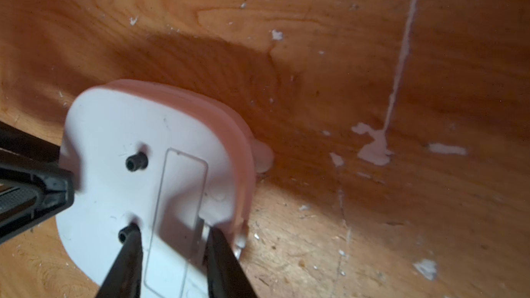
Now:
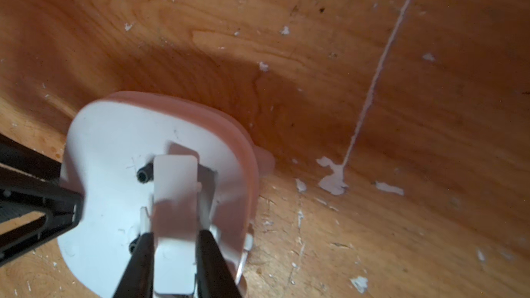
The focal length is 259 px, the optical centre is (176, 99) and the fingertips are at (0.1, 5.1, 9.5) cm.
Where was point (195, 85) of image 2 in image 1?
[206, 67]
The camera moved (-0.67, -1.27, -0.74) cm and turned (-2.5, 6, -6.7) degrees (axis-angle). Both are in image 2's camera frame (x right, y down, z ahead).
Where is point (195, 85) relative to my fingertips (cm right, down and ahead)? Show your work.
Same point in image 1: (206, 67)
Lens distortion: small
Without the rotation = (206, 67) rotated by (2.5, -6, 6.7) degrees = (183, 58)
Disparity in y = 58 - 85 = -27 px
Pixels from centre = 58 - 99 = -41 px
Depth = (focal length · move down - pixels from centre · move ahead) / disparity = (259 · (-1.27) - (-41) · (-0.74)) / (-27) = (-328.93 - 30.34) / (-27) = -359.27 / (-27) = 13.3 cm
Right of the camera = (x - centre x) · depth / focal length = (195 - 176) · 13.3 / 259 = 1.0 cm
Down from the camera = (y - centre y) · depth / focal length = (85 - 99) · 13.3 / 259 = -0.7 cm
Offset = (right, down, depth) - fingertips = (1.0, -0.7, 13.3) - (0.1, 5.1, 9.5) = (0.9, -5.8, 3.8) cm
Is that point where the fingertips would close? no
